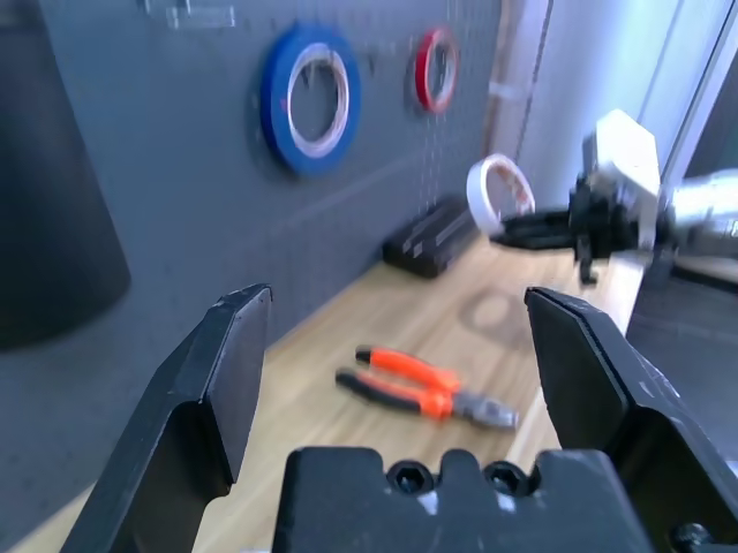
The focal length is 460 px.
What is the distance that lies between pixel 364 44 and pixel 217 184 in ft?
0.666

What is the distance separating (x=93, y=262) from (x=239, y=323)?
9.2 centimetres

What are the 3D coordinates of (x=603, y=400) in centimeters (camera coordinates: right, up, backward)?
(4.4, -2.3, -8.4)

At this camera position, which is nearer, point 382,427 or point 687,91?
point 382,427

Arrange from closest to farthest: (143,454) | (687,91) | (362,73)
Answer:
(143,454), (362,73), (687,91)

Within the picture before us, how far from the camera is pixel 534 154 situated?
3.131ft

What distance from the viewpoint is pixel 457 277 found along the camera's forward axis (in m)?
0.558

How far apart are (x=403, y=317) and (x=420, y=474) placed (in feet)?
1.398

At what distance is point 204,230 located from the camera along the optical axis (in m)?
0.328

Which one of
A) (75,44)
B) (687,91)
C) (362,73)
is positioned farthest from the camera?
(687,91)

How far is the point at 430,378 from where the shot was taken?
1.281 ft

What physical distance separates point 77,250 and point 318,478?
0.136 m

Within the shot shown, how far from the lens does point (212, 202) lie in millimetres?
327

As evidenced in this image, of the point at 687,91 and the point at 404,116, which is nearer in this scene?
the point at 404,116

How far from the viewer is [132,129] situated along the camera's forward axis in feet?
0.861

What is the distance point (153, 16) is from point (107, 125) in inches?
2.61

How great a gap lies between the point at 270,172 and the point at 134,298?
14.1 cm

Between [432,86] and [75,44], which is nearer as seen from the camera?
[75,44]

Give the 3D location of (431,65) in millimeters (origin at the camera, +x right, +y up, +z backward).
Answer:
(77, 246, -529)

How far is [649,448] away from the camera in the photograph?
77mm

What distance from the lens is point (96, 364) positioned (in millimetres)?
289

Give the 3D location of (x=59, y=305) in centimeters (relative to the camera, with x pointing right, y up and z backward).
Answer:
(-10.4, -1.1, -15.3)

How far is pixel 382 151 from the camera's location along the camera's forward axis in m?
0.500
